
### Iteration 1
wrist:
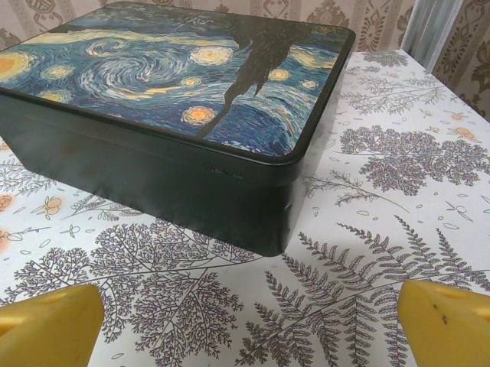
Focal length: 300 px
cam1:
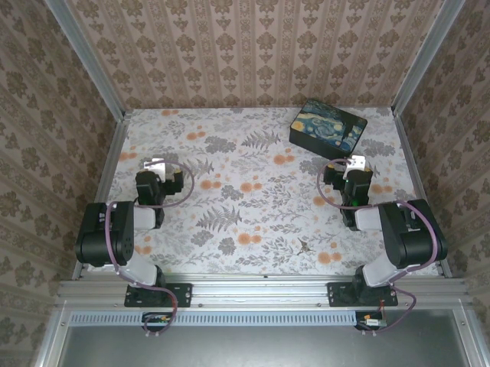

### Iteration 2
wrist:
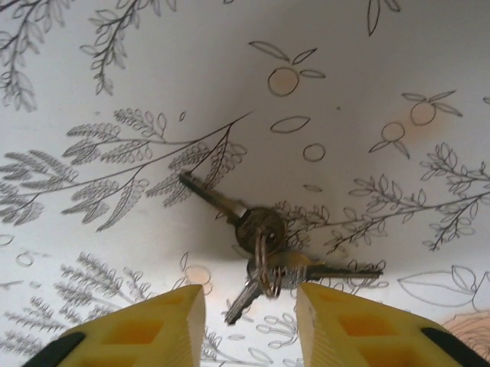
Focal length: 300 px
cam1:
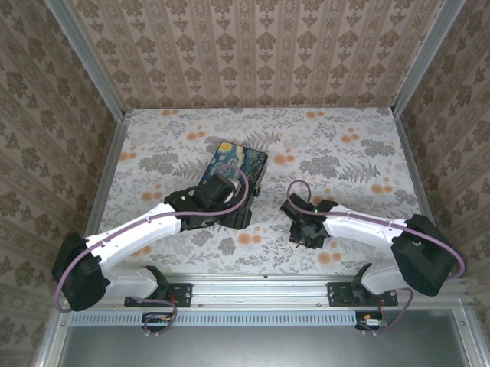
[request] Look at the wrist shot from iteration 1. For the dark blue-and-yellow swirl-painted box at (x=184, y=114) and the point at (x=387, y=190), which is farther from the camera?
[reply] The point at (x=387, y=190)
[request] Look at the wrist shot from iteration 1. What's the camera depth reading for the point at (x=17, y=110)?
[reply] About 18.6 cm
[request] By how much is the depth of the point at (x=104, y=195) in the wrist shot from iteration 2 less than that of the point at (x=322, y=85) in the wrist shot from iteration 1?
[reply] 7.5 cm
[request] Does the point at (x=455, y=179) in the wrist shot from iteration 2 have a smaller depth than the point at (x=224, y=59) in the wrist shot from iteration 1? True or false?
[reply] True
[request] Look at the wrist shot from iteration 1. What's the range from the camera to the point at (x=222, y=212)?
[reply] About 17.7 cm
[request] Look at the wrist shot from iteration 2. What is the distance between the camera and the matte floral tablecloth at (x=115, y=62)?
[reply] About 8.7 cm
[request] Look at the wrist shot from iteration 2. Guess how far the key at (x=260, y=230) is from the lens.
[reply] About 10.0 cm
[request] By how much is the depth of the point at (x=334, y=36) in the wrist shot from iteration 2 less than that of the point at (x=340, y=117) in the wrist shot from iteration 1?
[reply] 22.4 cm
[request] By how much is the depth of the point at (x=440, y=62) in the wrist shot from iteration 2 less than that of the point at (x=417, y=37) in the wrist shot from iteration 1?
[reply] 34.0 cm
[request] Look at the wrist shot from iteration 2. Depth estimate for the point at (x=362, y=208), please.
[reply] About 9.5 cm
